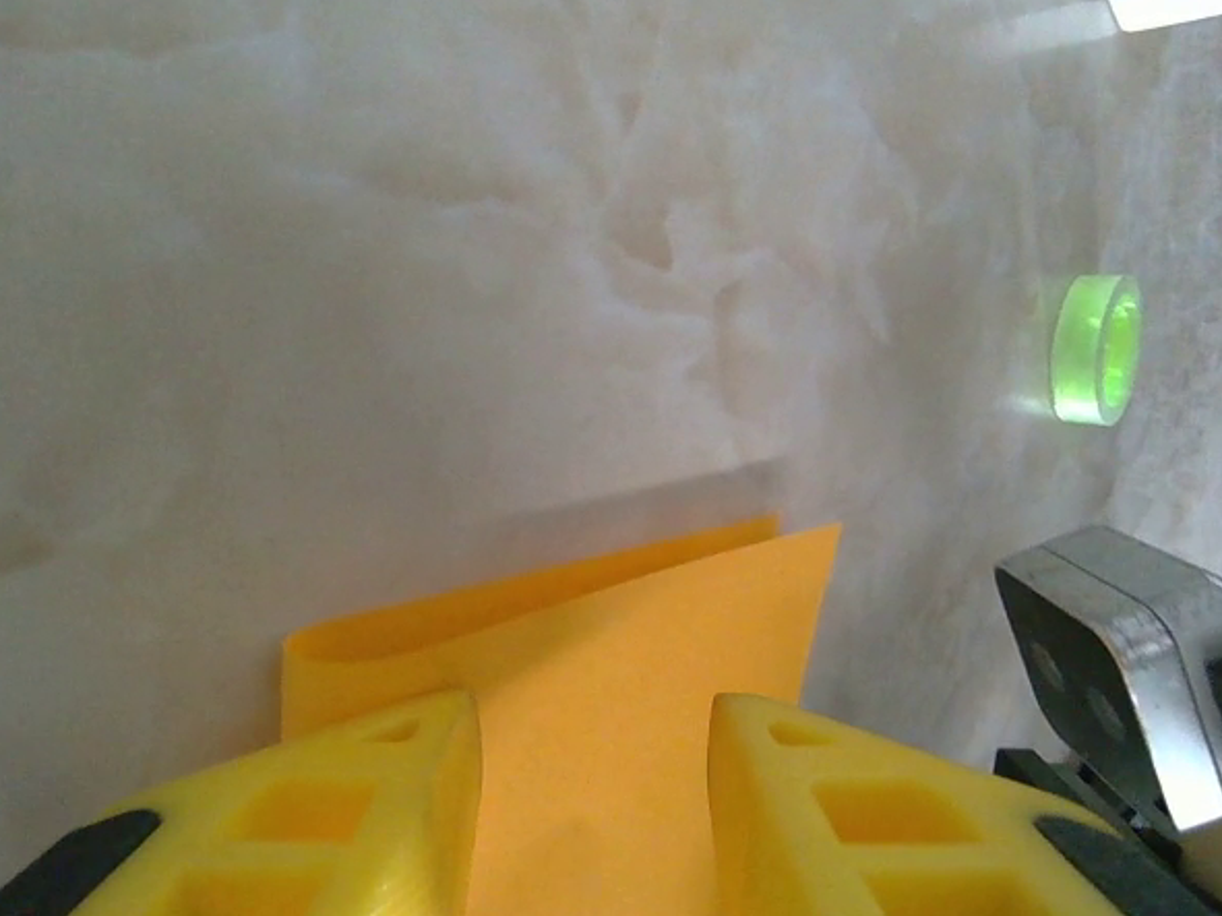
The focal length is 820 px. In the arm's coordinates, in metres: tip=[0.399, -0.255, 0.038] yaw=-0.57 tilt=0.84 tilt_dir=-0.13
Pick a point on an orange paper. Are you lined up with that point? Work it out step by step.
Orange paper: pixel (594, 664)
Where the gripper would land if lowered straight down: (497, 683)
Gap right in the image ≈ 0.017 m
Gap up in the image ≈ -0.003 m
Image right, in the arm's axes = (cos(yaw), sin(yaw)) = (cos(-0.57), sin(-0.57)) = (0.842, -0.540)
Image up, in the arm's axes = (-sin(yaw), cos(yaw)) = (0.540, 0.842)
Move = gap right × image right + gap up × image up = 0.017 × (0.842, -0.540) + (-0.003) × (0.540, 0.842) = (0.013, -0.012) m
Target = tip + move = (0.399, -0.255) + (0.013, -0.012) = (0.412, -0.267) m
Length of the move = √(0.013² + (-0.012)²) = 0.018 m
Lined up (within 0.02 m)? 0.018 < 0.02, so yes
